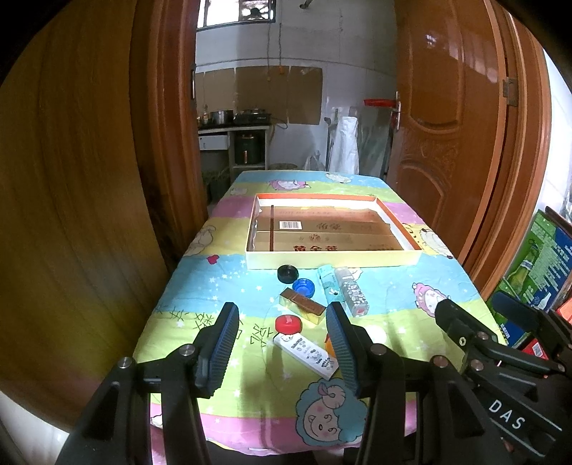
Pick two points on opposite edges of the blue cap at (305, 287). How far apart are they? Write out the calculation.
Physical size ≈ 3.1 cm
Opposite edges: (294, 281), (314, 292)
Size in pixels = √((314 − 294)² + (292 − 281)²) = 23 px
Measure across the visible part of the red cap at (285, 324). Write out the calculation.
Physical size ≈ 3.0 cm
Opposite edges: (274, 325), (302, 323)
Size in pixels = √((302 − 274)² + (325 − 323)²) = 28 px
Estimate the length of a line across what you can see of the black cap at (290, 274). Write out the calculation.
Physical size ≈ 3.2 cm
Opposite edges: (277, 274), (299, 274)
Size in pixels = 299 − 277 = 22 px
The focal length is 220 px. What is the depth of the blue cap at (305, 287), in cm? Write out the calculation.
Distance from the camera = focal length × physical size / size in pixels = 220 × 3.1 / 23 = 29.7 cm
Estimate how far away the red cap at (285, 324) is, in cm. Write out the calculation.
Distance from the camera = focal length × physical size / size in pixels = 220 × 3.0 / 28 = 23.6 cm
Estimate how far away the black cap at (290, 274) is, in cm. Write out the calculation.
Distance from the camera = focal length × physical size / size in pixels = 220 × 3.2 / 22 = 32.0 cm
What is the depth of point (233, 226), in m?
0.438
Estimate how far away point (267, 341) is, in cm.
23.4
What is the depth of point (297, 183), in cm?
66.3
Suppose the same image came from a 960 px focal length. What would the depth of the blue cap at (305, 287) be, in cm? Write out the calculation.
Distance from the camera = focal length × physical size / size in pixels = 960 × 3.1 / 23 = 129.4 cm
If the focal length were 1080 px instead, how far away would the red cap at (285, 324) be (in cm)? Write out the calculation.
Distance from the camera = focal length × physical size / size in pixels = 1080 × 3.0 / 28 = 115.7 cm
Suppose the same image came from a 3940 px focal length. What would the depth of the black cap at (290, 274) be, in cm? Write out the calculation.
Distance from the camera = focal length × physical size / size in pixels = 3940 × 3.2 / 22 = 573.1 cm
